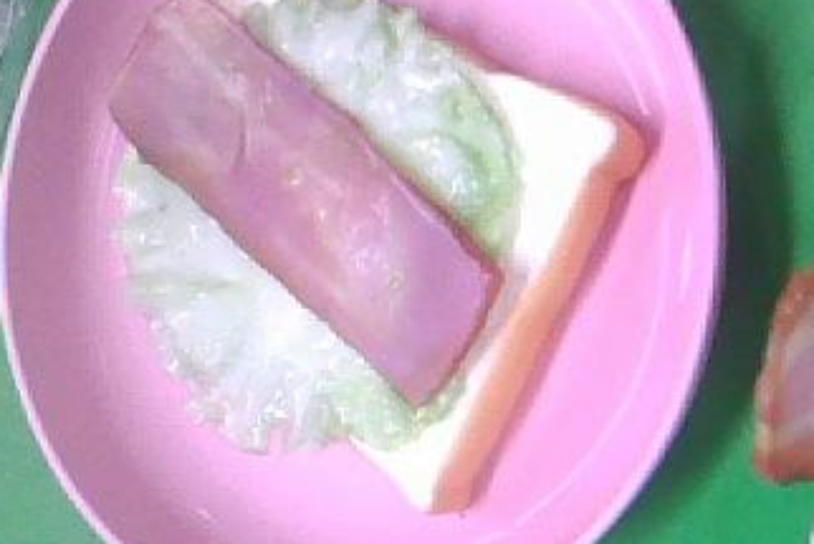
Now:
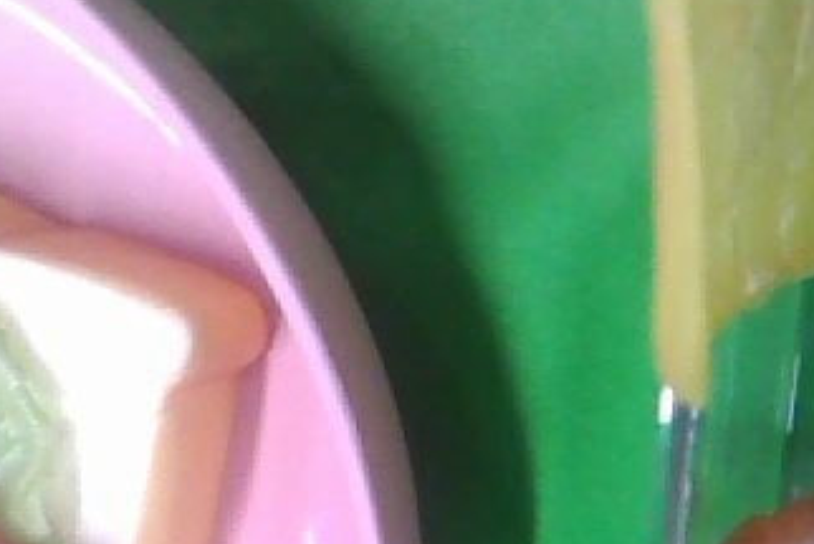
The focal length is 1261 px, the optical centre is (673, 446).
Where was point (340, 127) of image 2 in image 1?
[713, 46]
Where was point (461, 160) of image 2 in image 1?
[785, 71]
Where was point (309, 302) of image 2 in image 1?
[705, 105]
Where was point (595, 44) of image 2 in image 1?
out of view
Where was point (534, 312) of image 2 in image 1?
[812, 167]
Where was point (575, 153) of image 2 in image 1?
out of view
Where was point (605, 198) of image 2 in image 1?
out of view
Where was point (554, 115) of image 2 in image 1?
out of view
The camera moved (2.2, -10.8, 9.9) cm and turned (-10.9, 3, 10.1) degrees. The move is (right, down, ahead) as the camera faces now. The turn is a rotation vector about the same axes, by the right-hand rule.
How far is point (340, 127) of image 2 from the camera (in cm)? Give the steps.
Match in image 1: (713, 46)
Lens distortion: small
Corrected for the turn = (713, 46) rotated by (10.9, -3, -10.1) degrees = (548, -233)
Shift in y = -233 - 127 = -360 px
Pixels from centre = -233 - 446 = -679 px
Depth = (focal length * move down - pixels from centre * move ahead) / shift = (1261 * (-10.8) - (-679) * 9.9) / (-360) = (-13618.8 - (-6722.1)) / (-360) = -6896.7 / (-360) = 19.2 cm
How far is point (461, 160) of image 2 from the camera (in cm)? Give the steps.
Match in image 1: (785, 71)
Lens distortion: small
Corrected for the turn = (785, 71) rotated by (10.9, -3, -10.1) degrees = (630, -217)
Shift in y = -217 - 160 = -377 px
Pixels from centre = -217 - 446 = -663 px
Depth = (focal length * move down - pixels from centre * move ahead) / shift = (1261 * (-10.8) - (-663) * 9.9) / (-377) = (-13618.8 - (-6563.7)) / (-377) = -7055.1 / (-377) = 18.7 cm
